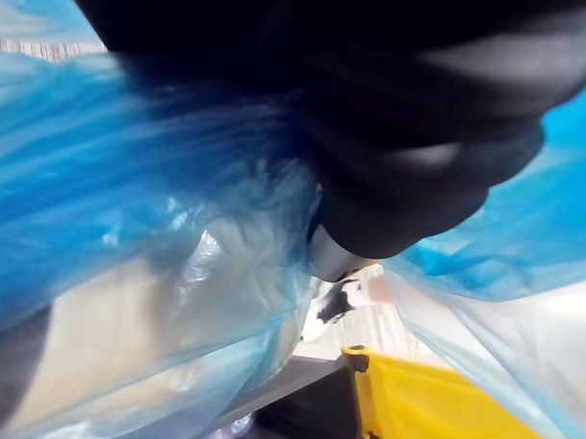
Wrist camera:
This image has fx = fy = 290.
Is the surface at (165, 326) nearer the camera than the surface at (44, 268), or is it the reverse? Tell me briefly. -> That's the surface at (165, 326).
What's the camera depth reading for the surface at (97, 8), in centimeters? Tell me briefly. -> Looks like 8.8 cm.
Please report the distance between the lens and the surface at (6, 436). In centimeters, please. Tell me briefly. -> Looks like 7.9 cm.
Estimate, in the real 3D scene, the distance from the surface at (44, 268) to the surface at (335, 237). In centimeters, please. Tell me briefly. -> I'd say 13.6 cm.
How far into the scene is the surface at (523, 48), counting from the camera, in centimeters? Tell me briefly. -> About 8.1 cm from the camera.
